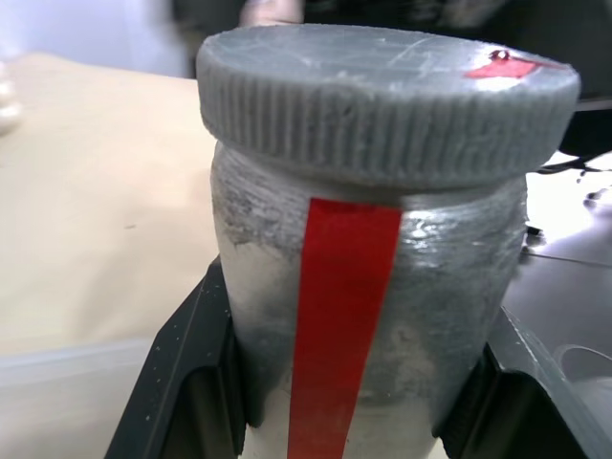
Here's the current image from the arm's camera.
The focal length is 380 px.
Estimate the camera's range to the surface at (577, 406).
About 0.055 metres.
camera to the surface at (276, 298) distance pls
About 0.054 metres.
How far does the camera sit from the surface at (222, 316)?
About 0.065 metres.
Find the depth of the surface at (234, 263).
About 0.057 metres.
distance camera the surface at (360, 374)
About 0.055 metres.
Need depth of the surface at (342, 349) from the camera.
About 0.054 metres.
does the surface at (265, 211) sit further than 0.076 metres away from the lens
No.
